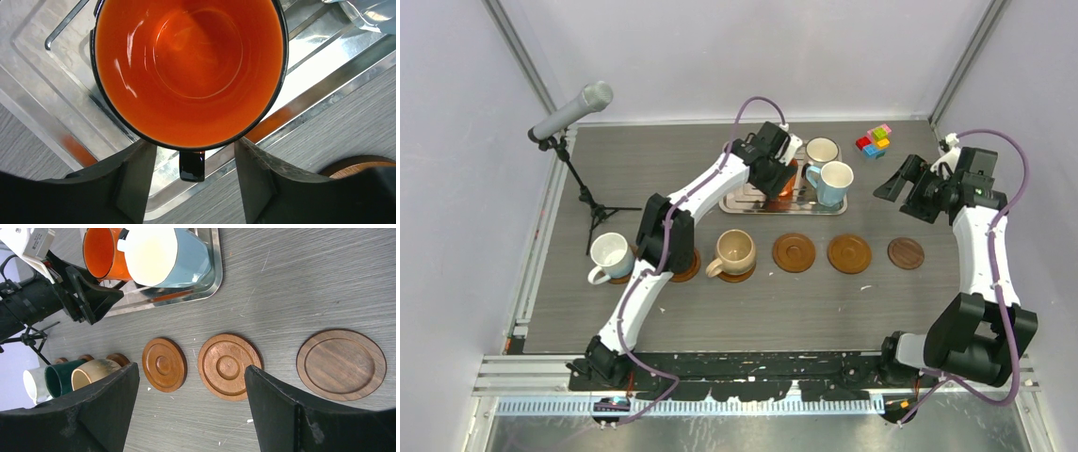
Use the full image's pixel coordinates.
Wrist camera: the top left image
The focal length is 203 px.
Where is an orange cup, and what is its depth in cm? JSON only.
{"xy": [191, 70], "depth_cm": 13.7}
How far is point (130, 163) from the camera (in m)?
0.09
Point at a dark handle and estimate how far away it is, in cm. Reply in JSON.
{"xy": [192, 165], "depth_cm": 11.8}
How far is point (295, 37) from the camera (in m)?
0.16
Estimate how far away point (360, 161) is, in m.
0.18
